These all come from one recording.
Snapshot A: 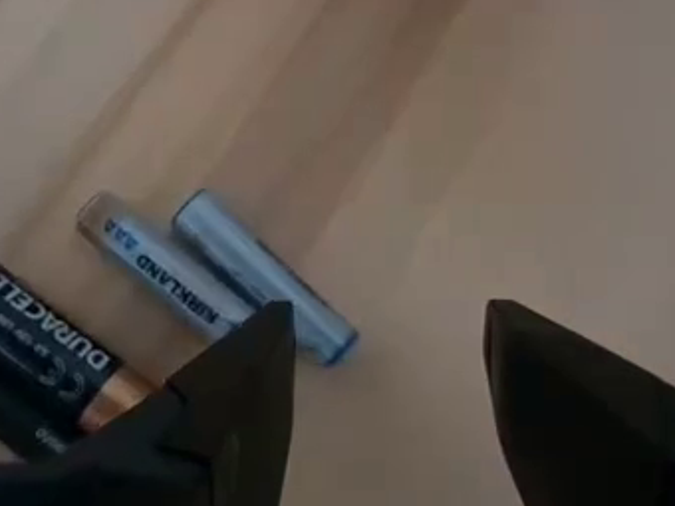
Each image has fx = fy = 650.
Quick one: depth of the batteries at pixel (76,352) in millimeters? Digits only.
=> 115
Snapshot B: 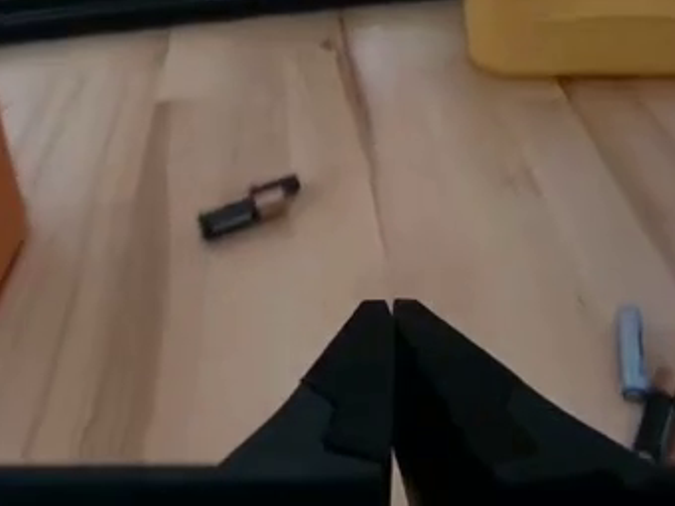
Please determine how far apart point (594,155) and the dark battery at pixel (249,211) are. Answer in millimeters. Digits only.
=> 204
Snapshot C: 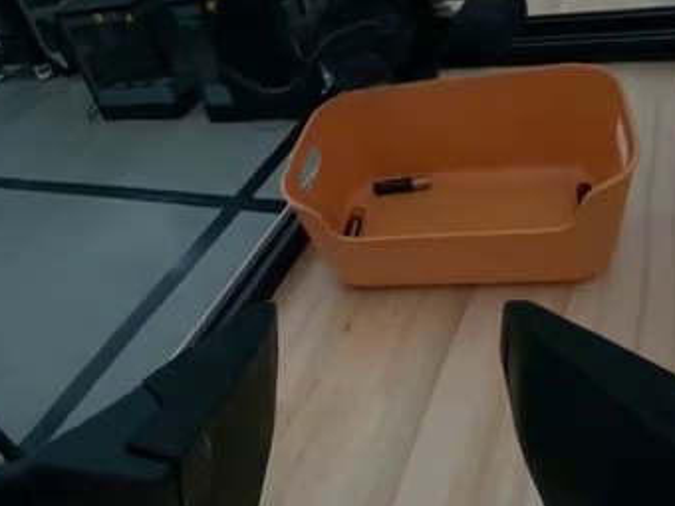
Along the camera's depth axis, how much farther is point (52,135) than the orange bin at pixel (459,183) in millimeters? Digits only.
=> 2541
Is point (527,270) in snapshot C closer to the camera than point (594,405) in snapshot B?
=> no
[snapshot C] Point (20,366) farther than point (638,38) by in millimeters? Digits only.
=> 1222
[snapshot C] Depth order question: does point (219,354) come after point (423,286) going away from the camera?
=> no
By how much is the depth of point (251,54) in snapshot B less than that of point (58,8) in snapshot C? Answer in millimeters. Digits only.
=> 2390
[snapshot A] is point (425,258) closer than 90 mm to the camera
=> no
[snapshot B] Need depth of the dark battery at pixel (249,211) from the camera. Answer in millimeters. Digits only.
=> 346
